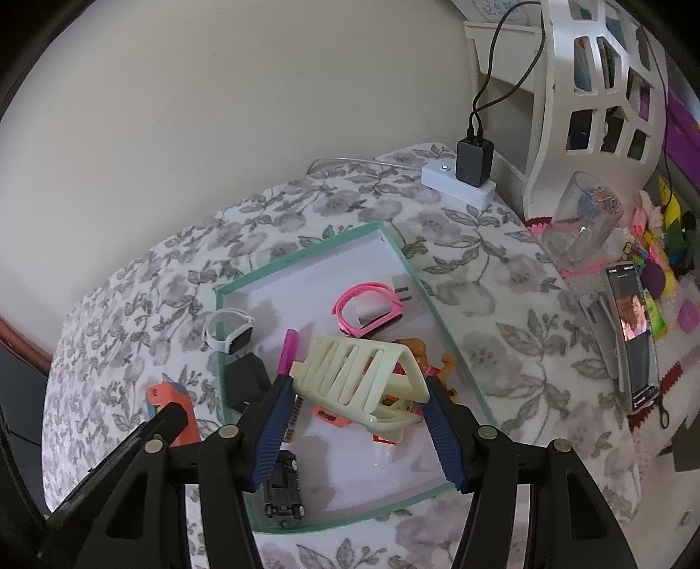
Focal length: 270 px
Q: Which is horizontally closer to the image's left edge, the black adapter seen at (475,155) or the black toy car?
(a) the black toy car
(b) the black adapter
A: (a) the black toy car
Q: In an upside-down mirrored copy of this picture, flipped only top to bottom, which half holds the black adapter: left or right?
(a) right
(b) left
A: (a) right
